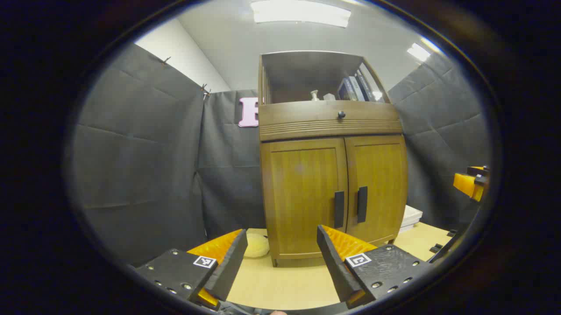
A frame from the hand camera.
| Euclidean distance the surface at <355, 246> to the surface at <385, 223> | 42.7 cm. |
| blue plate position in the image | Not in the image. |
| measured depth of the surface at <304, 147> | 39.8 cm. |
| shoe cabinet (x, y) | <331, 174> |
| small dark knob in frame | Yes. |
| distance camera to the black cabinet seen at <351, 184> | Not in frame. |
